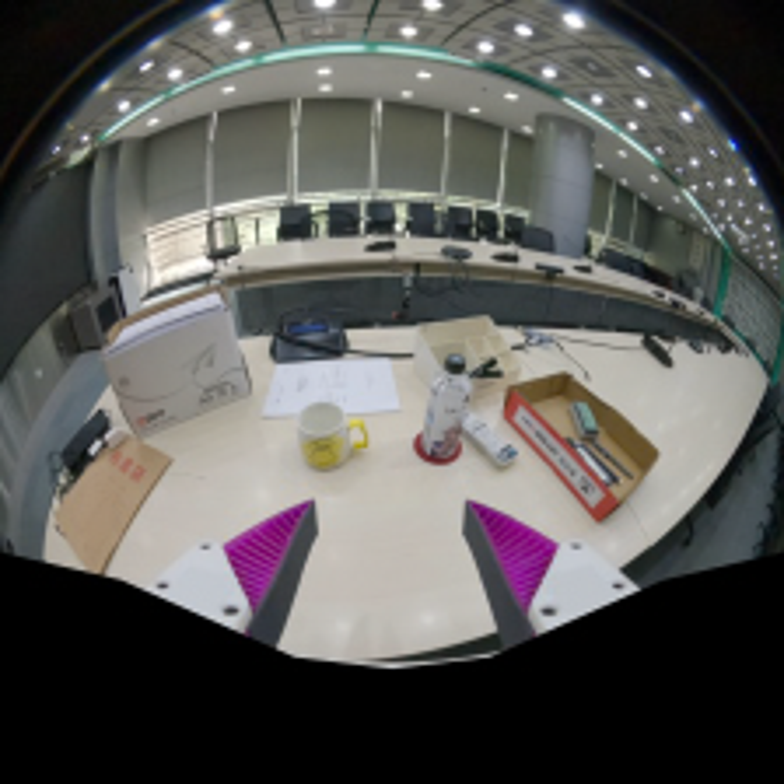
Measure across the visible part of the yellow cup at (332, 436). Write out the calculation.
True size ≈ 10.8 cm
Edges: (332, 404), (332, 467)
Size in the image = 467 - 404 = 63 px
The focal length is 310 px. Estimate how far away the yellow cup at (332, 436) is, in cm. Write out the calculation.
Distance = focal length · true size / size in the image = 310 · 10.8 / 63 = 53.1 cm
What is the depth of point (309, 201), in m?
4.20
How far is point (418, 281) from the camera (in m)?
2.15
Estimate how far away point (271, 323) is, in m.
2.10
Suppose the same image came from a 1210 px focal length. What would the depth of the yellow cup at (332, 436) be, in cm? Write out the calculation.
Distance = focal length · true size / size in the image = 1210 · 10.8 / 63 = 207.4 cm
